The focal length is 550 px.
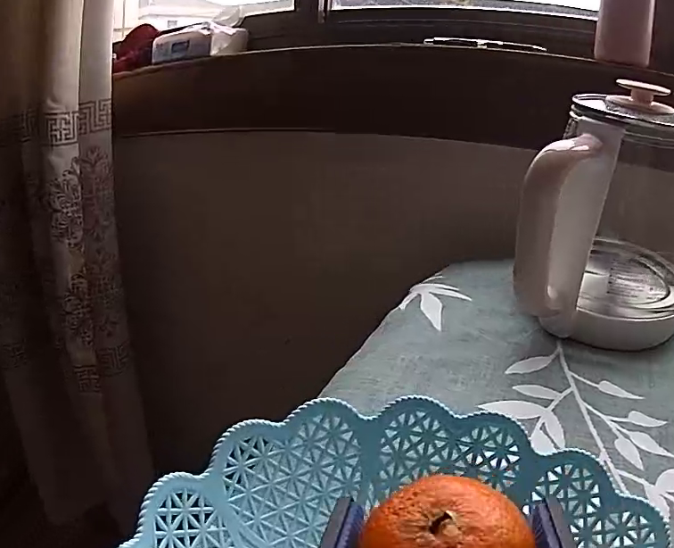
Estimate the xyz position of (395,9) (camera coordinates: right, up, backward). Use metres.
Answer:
(0.068, 0.396, -0.750)

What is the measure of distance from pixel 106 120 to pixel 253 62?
0.256 metres

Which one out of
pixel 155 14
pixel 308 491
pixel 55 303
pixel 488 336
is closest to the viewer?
pixel 308 491

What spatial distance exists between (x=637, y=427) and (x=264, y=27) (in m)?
0.779

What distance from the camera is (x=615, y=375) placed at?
13.91 inches

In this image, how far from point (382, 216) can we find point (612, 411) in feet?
1.436

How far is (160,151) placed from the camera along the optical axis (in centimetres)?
84.0

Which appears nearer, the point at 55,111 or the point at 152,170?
the point at 55,111

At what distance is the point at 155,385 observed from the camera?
3.359 feet

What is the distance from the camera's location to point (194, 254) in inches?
34.14

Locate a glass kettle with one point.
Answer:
(615,229)

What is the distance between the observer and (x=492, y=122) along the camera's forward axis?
604 mm

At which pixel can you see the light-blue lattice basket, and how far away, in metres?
(236, 497), 0.209 metres

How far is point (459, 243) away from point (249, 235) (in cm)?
31.4

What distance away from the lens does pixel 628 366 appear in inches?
14.45

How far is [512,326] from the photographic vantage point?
422 millimetres

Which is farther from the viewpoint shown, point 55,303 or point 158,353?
point 158,353

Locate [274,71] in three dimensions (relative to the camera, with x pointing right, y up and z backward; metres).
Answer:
(-0.093, 0.274, -0.711)

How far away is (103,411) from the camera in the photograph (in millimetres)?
880
